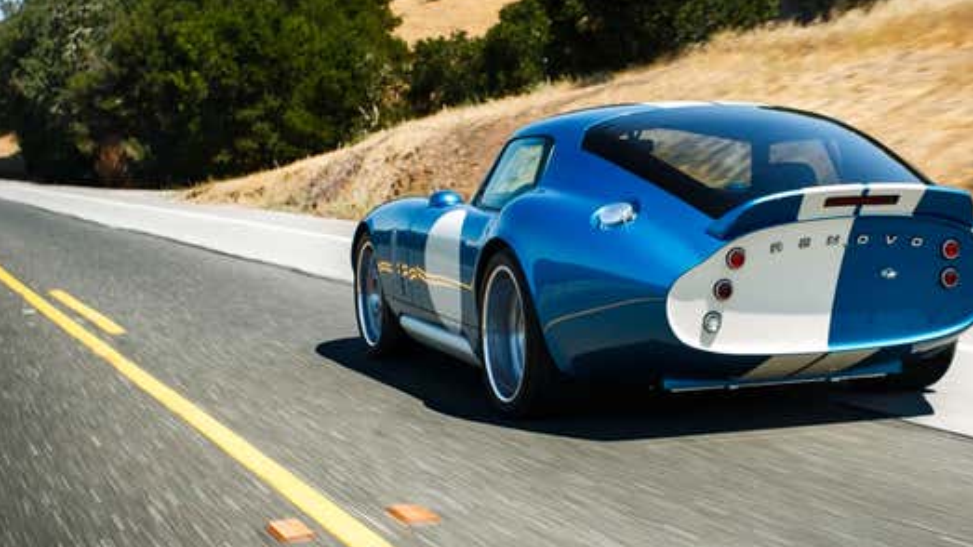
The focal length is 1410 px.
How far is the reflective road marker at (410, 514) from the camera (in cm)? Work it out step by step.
Edges: (387, 512), (439, 517)
Actual span parallel to the image plane ≈ 17.7 cm
Span in the image = √((439 - 387)² + (517 - 512)²) = 52 px
Depth = focal length · actual span / span in the image = 1410 · 17.7 / 52 = 479.9 cm
